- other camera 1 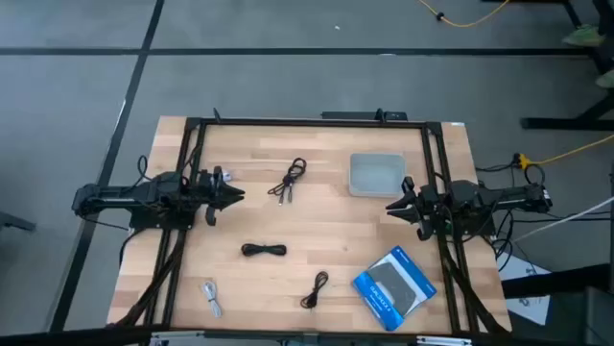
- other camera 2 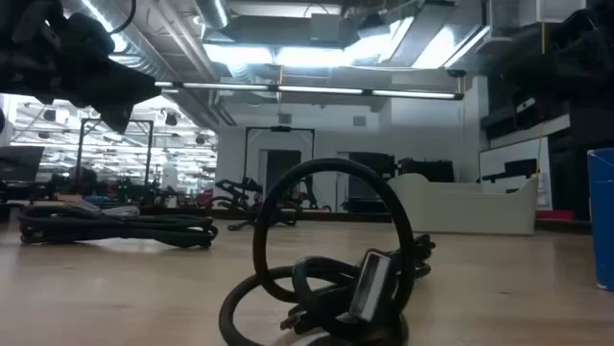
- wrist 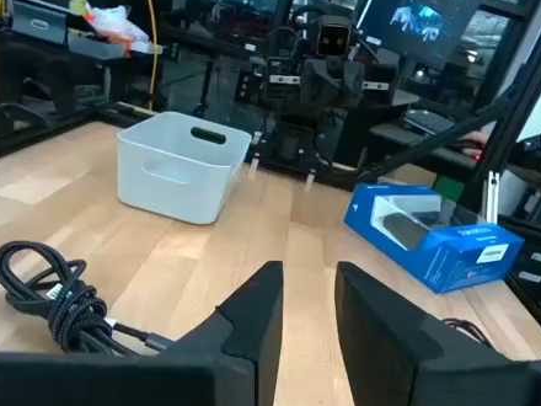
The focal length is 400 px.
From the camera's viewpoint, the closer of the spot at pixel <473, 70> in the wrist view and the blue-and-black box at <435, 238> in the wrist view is the blue-and-black box at <435, 238> in the wrist view.
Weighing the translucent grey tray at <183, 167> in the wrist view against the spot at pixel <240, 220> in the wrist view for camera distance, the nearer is the translucent grey tray at <183, 167> in the wrist view.
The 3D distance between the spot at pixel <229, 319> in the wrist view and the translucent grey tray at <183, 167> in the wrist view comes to 39.8cm.
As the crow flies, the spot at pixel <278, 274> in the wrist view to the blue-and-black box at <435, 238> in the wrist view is 44.3cm.
